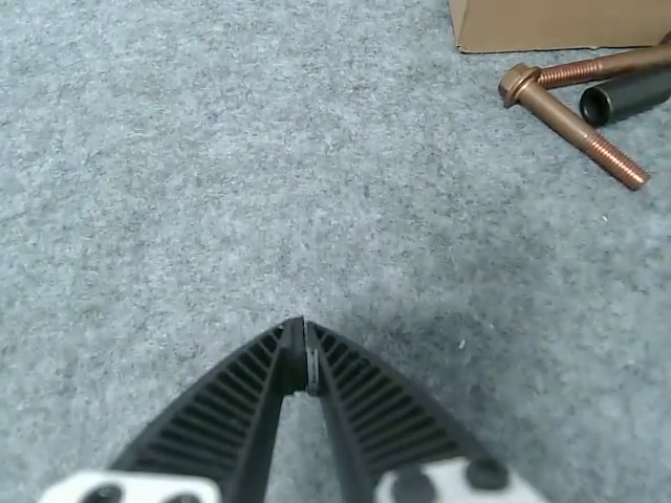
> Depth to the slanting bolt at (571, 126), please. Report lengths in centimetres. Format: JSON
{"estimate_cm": 20}
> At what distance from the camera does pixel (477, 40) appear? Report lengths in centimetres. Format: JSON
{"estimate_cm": 23}
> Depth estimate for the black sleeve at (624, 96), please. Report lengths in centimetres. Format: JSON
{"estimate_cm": 20}
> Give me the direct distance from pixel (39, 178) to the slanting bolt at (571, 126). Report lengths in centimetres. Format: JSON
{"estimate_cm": 24}
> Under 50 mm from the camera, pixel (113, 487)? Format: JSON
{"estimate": false}
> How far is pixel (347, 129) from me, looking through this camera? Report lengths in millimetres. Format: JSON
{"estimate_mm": 221}
